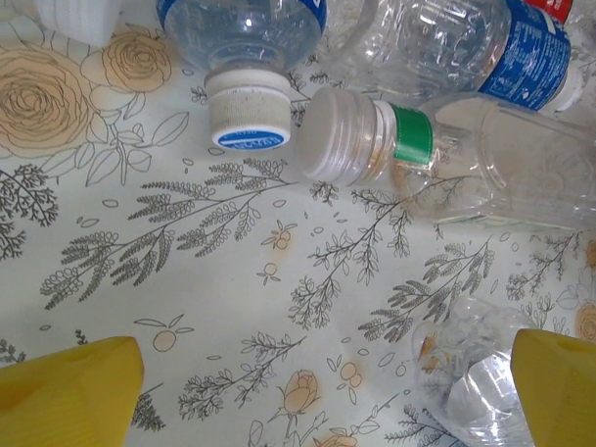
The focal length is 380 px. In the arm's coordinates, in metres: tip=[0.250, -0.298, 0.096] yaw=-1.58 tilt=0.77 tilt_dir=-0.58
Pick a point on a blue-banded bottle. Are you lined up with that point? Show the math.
Blue-banded bottle: pixel (246, 17)
Where the gripper would land if it went straight down: (237, 322)
Offset right in the picture: about -0.014 m, after correcting for the viewing angle (in raw pixels, the point is right of the landing spot)
Offset up in the picture: about 0.105 m
Picture right, in the arm's axes = (cos(yaw), sin(yaw)) = (cos(-1.58), sin(-1.58)) = (-0.009, -1.000)
Picture up, in the arm's axes = (-sin(yaw), cos(yaw)) = (1.000, -0.009)
Move = offset right * picture right + offset up * picture up = -0.014 * (-0.009, -1.000) + 0.105 * (1.000, -0.009) = (0.105, 0.013) m
New position = tip + move = (0.250, -0.298) + (0.105, 0.013) = (0.355, -0.285) m
Distance to move = sqrt(0.105^2 + 0.013^2) = 0.106 m
Lined up (within 0.02 m)? 0.106 >= 0.02, so no
